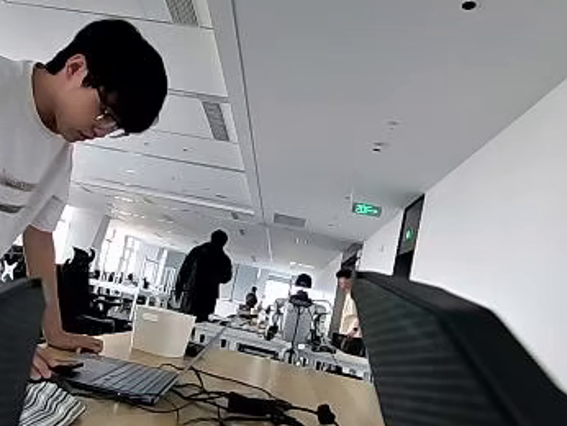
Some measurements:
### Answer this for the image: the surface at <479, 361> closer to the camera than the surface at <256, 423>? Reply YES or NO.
YES

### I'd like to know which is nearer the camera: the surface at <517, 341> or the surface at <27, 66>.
the surface at <517, 341>

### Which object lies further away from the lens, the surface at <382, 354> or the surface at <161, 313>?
the surface at <161, 313>

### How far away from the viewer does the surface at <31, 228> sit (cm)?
100.1 cm

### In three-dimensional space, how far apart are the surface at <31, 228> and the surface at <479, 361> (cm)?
108.8 cm

